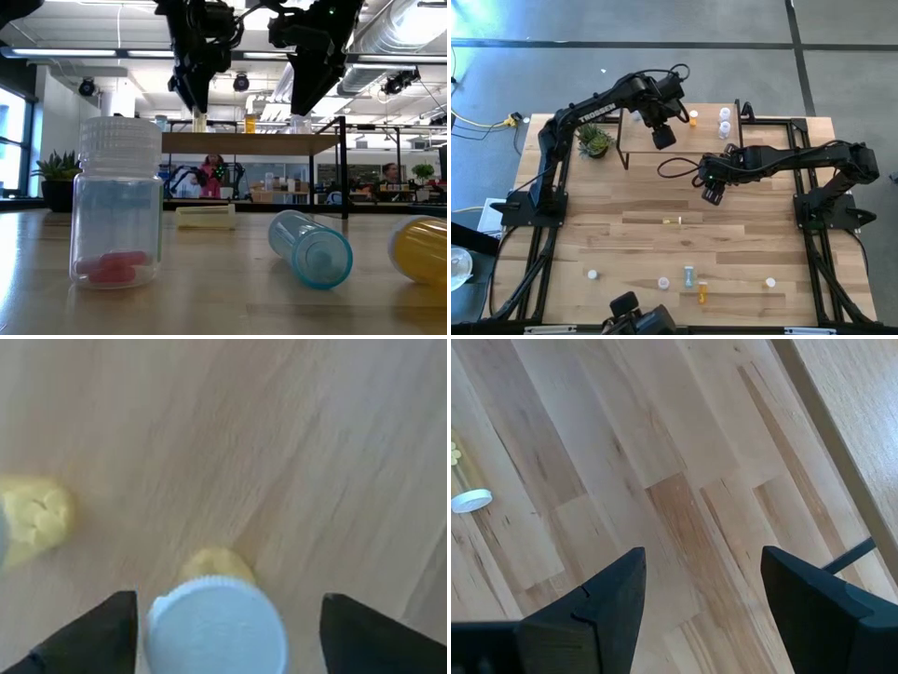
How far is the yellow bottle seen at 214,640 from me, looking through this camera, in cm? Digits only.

8.9

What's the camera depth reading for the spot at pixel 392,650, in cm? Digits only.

7.9

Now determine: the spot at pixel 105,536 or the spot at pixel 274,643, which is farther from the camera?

spot at pixel 105,536

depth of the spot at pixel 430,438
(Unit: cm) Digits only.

14.9

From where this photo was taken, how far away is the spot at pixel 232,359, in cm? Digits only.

14.4

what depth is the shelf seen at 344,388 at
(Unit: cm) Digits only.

14.7

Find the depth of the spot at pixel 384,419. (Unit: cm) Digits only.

14.8

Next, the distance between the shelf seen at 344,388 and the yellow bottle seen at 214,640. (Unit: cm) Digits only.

8.9

